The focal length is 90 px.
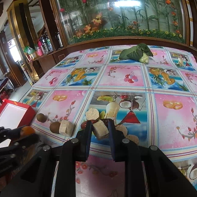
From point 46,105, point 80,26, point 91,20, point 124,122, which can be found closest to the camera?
point 124,122

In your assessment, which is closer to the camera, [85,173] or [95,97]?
[85,173]

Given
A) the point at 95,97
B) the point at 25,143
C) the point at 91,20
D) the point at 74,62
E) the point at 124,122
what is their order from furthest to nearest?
the point at 91,20, the point at 74,62, the point at 95,97, the point at 124,122, the point at 25,143

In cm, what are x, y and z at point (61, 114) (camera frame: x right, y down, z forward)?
(-8.7, 3.6, 20.4)

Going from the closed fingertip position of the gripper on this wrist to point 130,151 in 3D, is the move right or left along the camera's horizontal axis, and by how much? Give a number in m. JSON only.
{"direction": "right", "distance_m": 0.023}

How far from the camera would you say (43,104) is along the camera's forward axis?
247 mm

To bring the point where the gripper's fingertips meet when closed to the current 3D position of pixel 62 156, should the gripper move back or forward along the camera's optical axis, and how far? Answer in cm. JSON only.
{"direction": "back", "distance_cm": 7.3}

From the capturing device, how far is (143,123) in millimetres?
147

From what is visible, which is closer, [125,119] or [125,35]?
[125,119]

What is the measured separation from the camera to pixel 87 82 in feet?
0.898

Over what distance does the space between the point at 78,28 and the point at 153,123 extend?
1.425 metres

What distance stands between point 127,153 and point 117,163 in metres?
0.068

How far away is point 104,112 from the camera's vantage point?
18.3cm

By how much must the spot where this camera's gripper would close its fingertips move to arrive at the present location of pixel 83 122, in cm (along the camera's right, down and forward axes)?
(-3.1, 0.7, 4.2)

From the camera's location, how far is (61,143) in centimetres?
15.0

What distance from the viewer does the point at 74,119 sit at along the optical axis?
18.5 centimetres

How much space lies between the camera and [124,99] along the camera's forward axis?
0.646ft

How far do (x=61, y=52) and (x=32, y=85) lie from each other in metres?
1.328

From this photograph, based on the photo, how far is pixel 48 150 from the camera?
0.199ft

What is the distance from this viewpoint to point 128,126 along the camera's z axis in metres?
0.151

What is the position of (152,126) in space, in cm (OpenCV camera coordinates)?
(9.4, 4.9, 13.7)

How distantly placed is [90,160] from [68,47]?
145.6 cm

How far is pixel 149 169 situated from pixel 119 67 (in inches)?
12.12

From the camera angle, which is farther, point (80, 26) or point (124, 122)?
point (80, 26)

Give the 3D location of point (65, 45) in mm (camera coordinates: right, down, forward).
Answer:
(-520, -830, 1216)

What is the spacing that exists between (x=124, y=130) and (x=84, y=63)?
0.352 meters

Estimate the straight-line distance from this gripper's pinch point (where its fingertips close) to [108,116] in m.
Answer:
0.049
